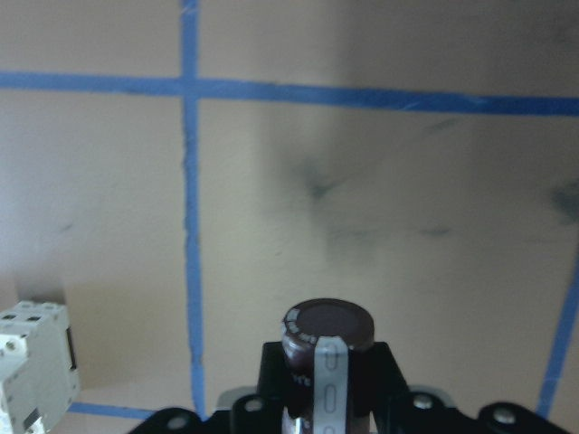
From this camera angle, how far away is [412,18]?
0.22 metres

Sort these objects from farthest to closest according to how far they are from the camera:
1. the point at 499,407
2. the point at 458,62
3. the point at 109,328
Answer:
the point at 109,328, the point at 458,62, the point at 499,407

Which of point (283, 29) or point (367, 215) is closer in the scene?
point (283, 29)

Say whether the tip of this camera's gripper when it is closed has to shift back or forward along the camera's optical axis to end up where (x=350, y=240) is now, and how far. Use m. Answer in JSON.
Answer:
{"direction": "forward", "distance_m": 0.100}

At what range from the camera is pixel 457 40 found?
221 mm

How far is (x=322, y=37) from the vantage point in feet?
0.74

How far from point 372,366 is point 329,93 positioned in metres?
0.15

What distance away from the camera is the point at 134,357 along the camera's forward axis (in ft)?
1.00

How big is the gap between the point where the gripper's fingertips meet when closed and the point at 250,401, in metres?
0.05

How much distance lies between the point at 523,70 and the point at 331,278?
16.0 centimetres

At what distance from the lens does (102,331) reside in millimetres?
299

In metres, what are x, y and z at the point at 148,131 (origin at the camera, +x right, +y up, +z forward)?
(-0.087, 0.051, 0.252)

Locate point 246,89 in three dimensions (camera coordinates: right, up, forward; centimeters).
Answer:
(-2.7, 7.2, 23.9)

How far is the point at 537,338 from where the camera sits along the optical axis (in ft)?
0.88

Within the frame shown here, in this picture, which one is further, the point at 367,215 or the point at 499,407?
the point at 367,215

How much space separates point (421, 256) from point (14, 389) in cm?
26.5

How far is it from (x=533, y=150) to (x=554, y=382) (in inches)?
6.26

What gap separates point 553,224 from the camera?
245mm

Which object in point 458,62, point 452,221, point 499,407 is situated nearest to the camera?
point 499,407

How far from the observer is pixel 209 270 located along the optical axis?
27.6 cm

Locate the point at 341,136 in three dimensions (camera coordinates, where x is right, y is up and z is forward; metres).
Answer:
(0.028, 0.046, 0.242)

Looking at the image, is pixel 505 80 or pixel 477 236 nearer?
pixel 505 80

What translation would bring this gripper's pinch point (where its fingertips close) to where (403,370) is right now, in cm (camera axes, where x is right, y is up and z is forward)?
(6.3, -4.7, 12.5)

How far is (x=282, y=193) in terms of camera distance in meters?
0.26

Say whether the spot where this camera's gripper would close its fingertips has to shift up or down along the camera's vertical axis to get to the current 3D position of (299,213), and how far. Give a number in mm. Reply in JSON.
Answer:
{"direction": "up", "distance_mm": 60}

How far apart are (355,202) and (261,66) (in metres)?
0.10

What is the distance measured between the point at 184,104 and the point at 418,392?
0.20 meters
